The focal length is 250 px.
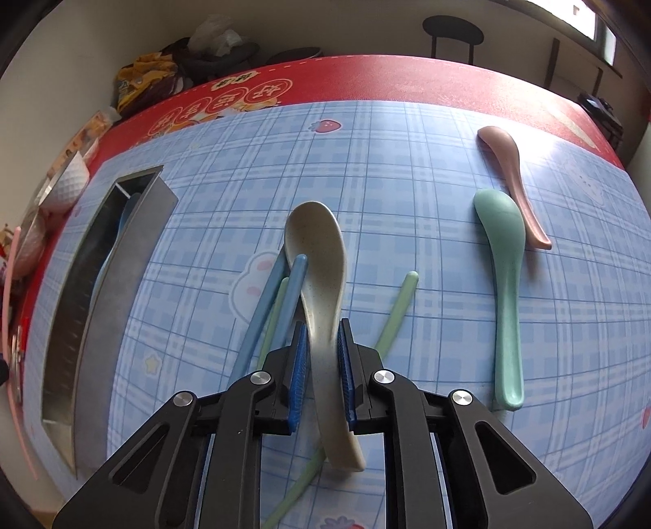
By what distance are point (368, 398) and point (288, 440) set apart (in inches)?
2.68

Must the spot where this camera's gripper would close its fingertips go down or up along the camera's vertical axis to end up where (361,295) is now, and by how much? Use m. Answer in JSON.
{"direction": "up", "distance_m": 0.023}

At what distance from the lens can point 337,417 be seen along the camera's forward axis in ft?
0.317

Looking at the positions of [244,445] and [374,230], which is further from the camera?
[374,230]

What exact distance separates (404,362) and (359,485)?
7.1 cm

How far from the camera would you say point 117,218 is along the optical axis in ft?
0.662

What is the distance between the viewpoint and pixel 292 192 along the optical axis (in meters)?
0.179

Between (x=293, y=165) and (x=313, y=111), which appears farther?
(x=313, y=111)

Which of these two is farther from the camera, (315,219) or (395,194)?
(395,194)

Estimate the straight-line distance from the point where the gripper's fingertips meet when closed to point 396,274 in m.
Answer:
0.054

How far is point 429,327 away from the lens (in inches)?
4.79

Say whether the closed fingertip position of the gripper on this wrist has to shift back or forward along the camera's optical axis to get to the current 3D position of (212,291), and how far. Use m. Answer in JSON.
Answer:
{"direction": "forward", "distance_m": 0.026}

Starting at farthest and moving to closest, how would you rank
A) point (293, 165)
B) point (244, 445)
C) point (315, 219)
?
point (293, 165), point (315, 219), point (244, 445)

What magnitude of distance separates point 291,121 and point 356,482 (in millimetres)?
299

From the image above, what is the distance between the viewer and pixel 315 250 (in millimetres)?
137

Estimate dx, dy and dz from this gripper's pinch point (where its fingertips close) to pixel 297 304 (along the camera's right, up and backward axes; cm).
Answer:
(-1.4, 1.8, -0.6)

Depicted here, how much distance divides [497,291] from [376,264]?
0.075m

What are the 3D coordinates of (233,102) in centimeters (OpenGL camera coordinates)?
(-12.7, 24.3, -28.9)

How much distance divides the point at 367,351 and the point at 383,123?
20.4cm

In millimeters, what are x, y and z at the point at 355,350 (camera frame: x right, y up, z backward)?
(13, -31, -93)

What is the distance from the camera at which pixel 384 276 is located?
139mm

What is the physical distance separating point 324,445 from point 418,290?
0.094 metres

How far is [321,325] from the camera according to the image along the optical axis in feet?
0.396

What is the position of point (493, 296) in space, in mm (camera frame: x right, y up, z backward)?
(100, -15, -121)

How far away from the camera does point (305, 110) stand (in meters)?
0.234

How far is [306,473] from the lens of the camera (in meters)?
0.097

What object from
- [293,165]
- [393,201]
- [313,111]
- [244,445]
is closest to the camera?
[244,445]
